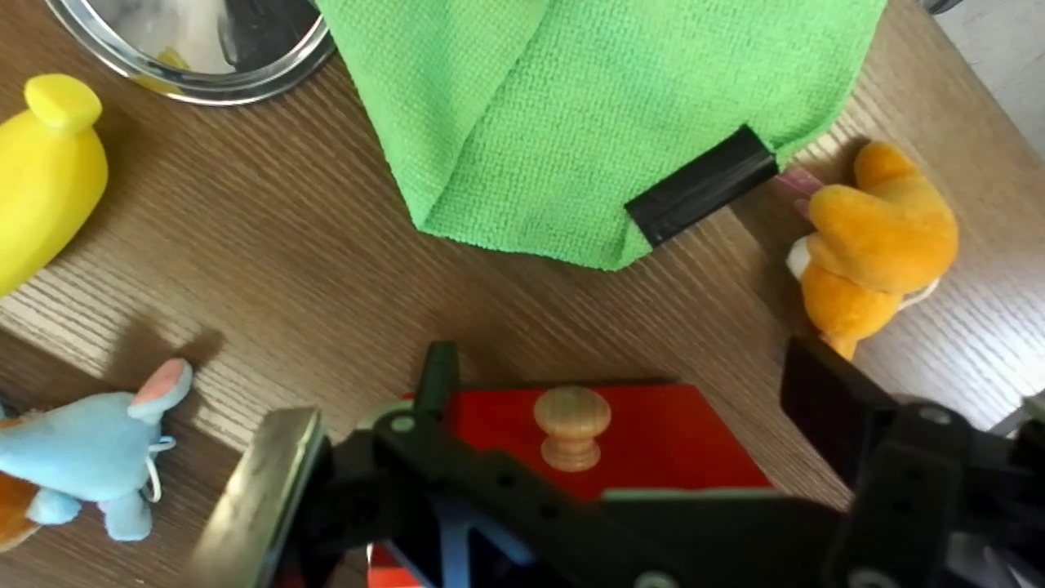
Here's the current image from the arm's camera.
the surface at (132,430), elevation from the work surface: 2.3 cm
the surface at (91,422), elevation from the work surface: 2.6 cm
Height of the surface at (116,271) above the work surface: 0.0 cm
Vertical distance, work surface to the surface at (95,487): 3.2 cm
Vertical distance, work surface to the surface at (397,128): 1.5 cm
